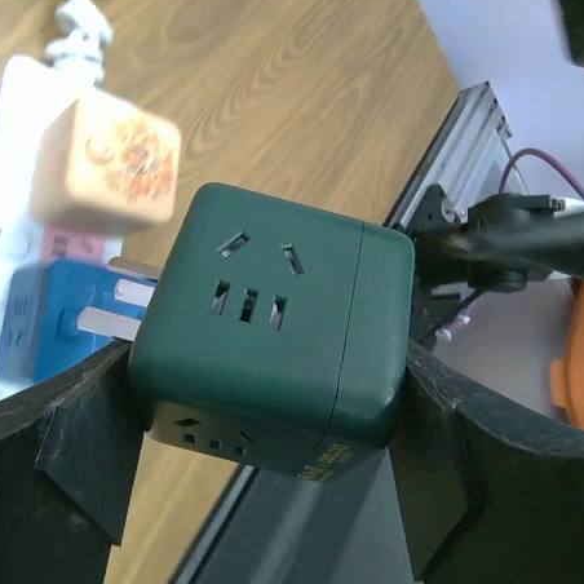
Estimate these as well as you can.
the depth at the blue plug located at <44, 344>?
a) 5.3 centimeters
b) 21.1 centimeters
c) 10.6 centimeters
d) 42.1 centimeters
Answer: b
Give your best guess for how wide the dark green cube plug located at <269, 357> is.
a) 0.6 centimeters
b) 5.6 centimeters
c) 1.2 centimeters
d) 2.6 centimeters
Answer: b
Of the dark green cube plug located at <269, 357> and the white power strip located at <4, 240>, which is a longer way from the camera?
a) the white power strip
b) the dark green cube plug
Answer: a
